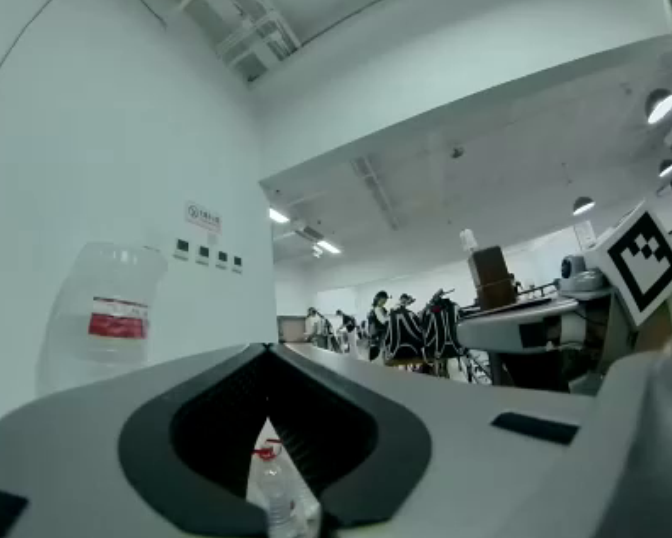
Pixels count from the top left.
Query: Now find how far the spot at pixel column 380, row 22 is from the spot at pixel column 177, row 109.
(A) 278.8 centimeters
(B) 189.9 centimeters
(C) 129.4 centimeters
(D) 88.1 centimeters
Result: (B) 189.9 centimeters
Query: dist the spot at pixel column 202, row 39 to the spot at pixel column 117, row 34?
(A) 63.3 centimeters
(B) 97.7 centimeters
Result: (B) 97.7 centimeters
Query: Which one is closer up, the spot at pixel column 380, row 22 or the spot at pixel column 89, row 185?
(A) the spot at pixel column 89, row 185
(B) the spot at pixel column 380, row 22
Result: (A) the spot at pixel column 89, row 185
Query: Could you estimate how far the spot at pixel column 123, row 84 is from the camera?
(A) 35.8 centimeters
(B) 73.6 centimeters
(C) 51.3 centimeters
Result: (B) 73.6 centimeters
Query: Which is nearer to the camera, would you say: the spot at pixel column 177, row 109 or the spot at pixel column 202, row 39?
(A) the spot at pixel column 202, row 39
(B) the spot at pixel column 177, row 109
Result: (B) the spot at pixel column 177, row 109
